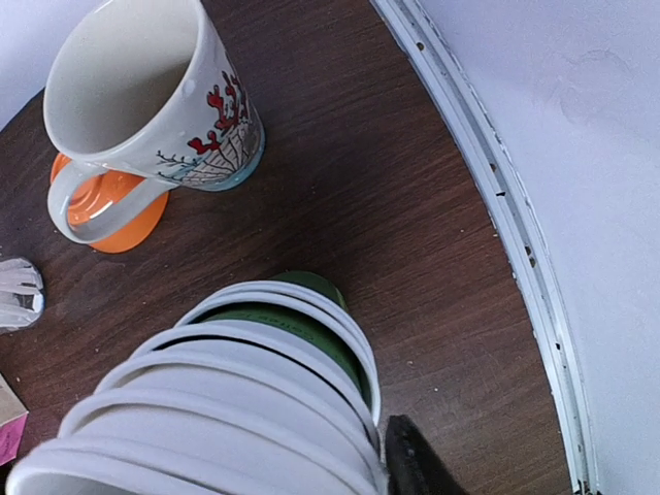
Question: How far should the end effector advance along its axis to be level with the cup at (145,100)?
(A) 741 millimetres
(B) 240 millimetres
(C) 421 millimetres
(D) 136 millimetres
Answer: D

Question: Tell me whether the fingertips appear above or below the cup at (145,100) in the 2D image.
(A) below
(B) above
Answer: A

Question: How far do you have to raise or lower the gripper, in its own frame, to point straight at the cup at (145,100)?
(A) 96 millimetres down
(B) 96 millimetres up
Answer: B

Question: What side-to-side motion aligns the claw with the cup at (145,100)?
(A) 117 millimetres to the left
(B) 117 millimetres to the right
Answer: A

